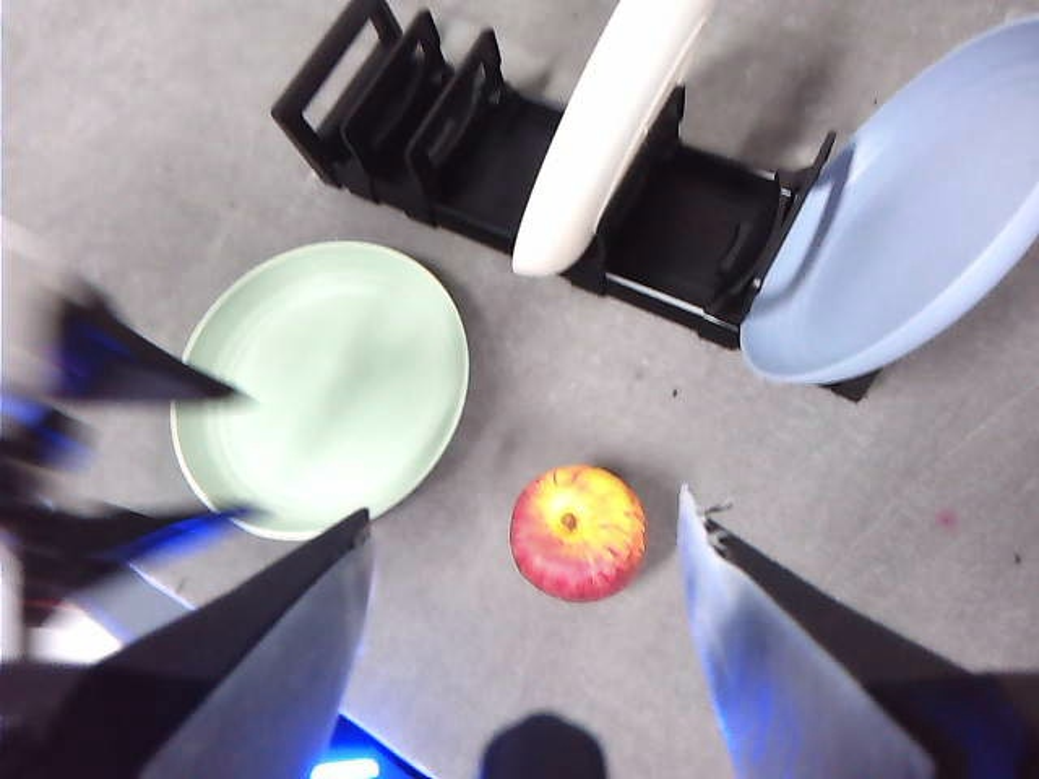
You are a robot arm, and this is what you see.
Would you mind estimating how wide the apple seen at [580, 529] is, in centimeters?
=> roughly 6.9 centimeters
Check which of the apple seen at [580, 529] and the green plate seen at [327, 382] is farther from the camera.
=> The green plate is deeper.
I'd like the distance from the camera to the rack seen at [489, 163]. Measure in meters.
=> Looks like 0.517 meters.
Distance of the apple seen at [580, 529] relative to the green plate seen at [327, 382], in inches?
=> Around 8.4 inches, point to point.
